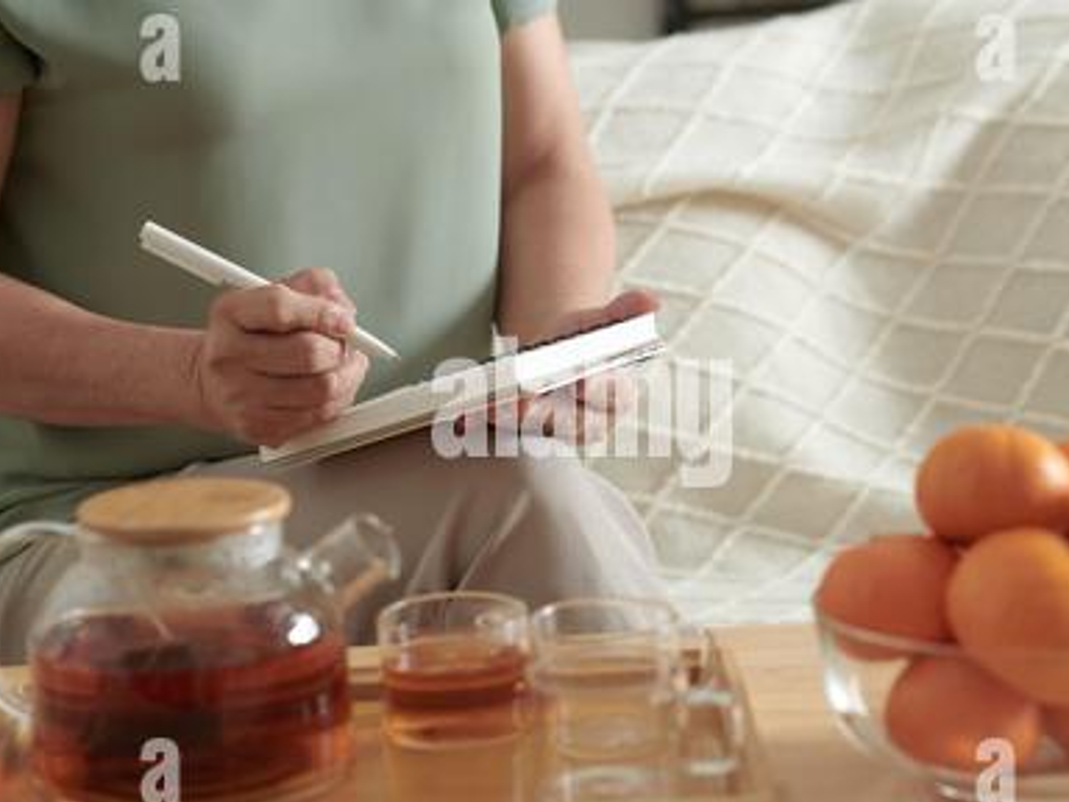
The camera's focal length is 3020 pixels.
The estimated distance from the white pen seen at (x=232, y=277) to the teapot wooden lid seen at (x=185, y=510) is 0.3 meters.
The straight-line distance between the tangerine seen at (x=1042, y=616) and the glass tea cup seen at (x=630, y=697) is 0.2 meters.
